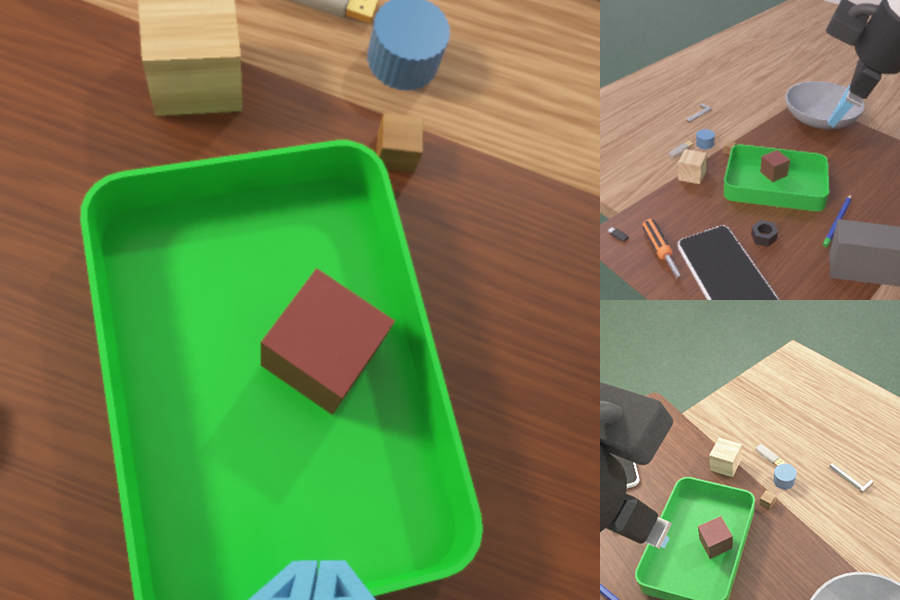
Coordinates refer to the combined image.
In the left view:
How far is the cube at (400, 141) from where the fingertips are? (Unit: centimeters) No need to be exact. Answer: 20 cm.
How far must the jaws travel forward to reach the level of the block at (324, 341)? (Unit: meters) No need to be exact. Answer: 0.11 m.
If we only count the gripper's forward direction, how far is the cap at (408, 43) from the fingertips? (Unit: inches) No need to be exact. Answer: 7 in.
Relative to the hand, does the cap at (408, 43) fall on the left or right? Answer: Right.
